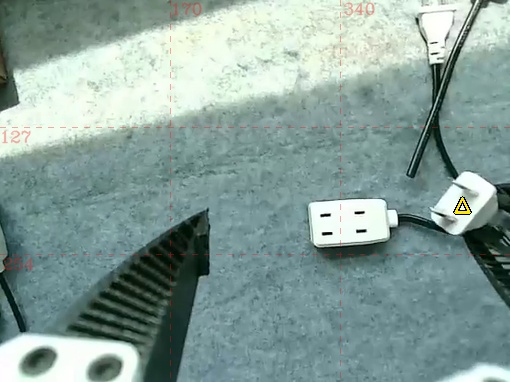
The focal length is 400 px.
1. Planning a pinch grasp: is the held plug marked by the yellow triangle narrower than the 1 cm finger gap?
no
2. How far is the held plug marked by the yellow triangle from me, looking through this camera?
14.9 cm
